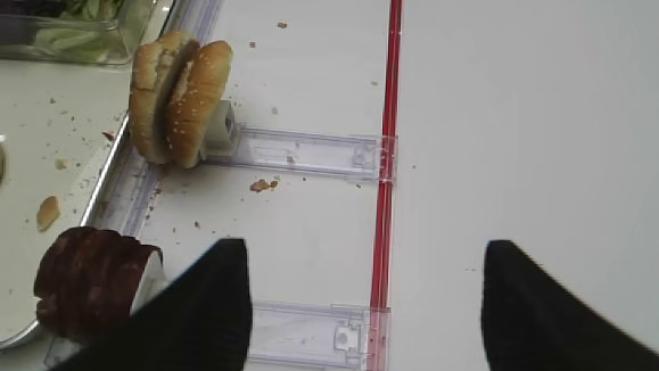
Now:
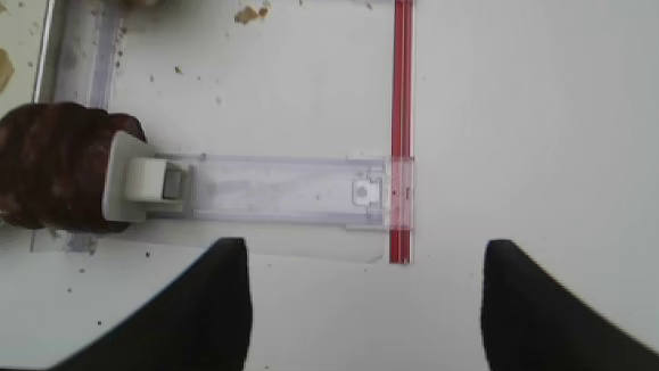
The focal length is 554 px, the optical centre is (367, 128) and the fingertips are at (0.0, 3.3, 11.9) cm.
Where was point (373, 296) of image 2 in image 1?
out of view
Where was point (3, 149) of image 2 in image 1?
[60, 254]
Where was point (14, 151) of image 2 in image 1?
[65, 259]
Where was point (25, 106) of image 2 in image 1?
[79, 227]
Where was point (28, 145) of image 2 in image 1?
[78, 255]
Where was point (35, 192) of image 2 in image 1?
[74, 296]
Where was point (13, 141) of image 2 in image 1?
[67, 250]
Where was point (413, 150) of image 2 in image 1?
[389, 303]
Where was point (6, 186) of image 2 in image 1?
[51, 287]
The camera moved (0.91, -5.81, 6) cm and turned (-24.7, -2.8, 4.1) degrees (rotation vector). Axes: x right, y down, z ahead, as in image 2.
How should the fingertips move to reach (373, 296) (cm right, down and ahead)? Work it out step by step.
Match in image 1: out of view, so can't triangulate
Depth ~ 27.8 cm
Right of the camera = (x - centre x) * depth / focal length = (373 - 367) * 27.8 / 554 = 0.3 cm
Down from the camera = (y - centre y) * depth / focal length = (296 - 128) * 27.8 / 554 = 8.4 cm
From the fingertips = (right, down, depth) - fingertips = (0.3, 8.4, 27.8) - (0.0, 3.3, 11.9) = (0.3, 5.1, 15.9) cm
Would the fingertips close on that exact spot? no
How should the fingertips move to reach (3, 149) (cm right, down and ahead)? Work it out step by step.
Match in image 1: (60, 254)
Lens distortion: small
With the camera's turn undone = (60, 254) rotated by (24.7, 2.8, -4.1) degrees = (99, 32)
Parallax in y = 32 - 149 = -117 px
Pixels from centre = 32 - 128 = -96 px
Depth = (focal length * move down - pixels from centre * move ahead) / parallax = (554 * (-5.81) - (-96) * 6) / (-117) = (-3218.74 - (-576)) / (-117) = -2642.74 / (-117) = 22.6 cm
Right of the camera ~ -14.6 cm
Down from the camera ~ 0.9 cm
From the fingertips = (right, down, depth) - fingertips = (-14.6, 0.9, 22.6) - (0.0, 3.3, 11.9) = (-14.6, -2.4, 10.7) cm
Would the fingertips close on that exact spot? no
